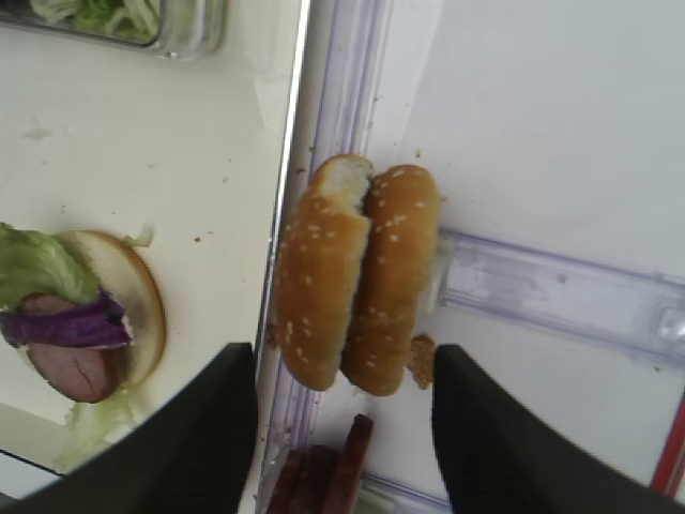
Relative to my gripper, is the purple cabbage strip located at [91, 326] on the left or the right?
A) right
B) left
B)
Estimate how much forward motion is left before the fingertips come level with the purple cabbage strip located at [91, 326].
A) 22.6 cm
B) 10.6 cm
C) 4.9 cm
B)
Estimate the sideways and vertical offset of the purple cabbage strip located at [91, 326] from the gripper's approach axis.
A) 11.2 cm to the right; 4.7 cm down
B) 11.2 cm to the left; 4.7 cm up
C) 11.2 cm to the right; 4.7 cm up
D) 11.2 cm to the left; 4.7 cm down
D)
